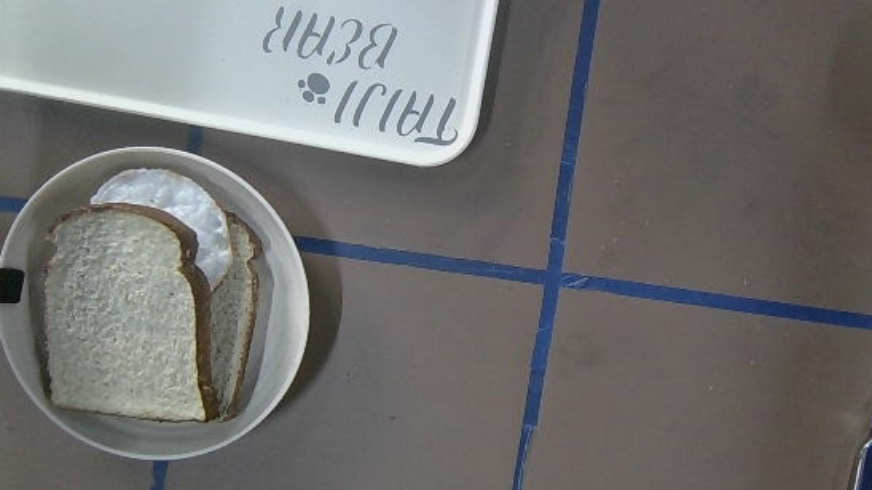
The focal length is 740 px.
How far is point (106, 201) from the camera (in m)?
0.462
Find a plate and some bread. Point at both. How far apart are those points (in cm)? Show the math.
Plate: at (281, 323), depth: about 49.1 cm
Bread: at (125, 291), depth: about 45.0 cm
Offset across the image: about 8.5 cm
Depth offset = 49.1 - 45.0 = 4.1 cm
Straight-line distance = sqrt(offset across the image^2 + depth offset^2) = sqrt(8.5^2 + 4.1^2) = 9.4 cm
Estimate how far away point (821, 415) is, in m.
0.504
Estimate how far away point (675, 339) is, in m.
0.499
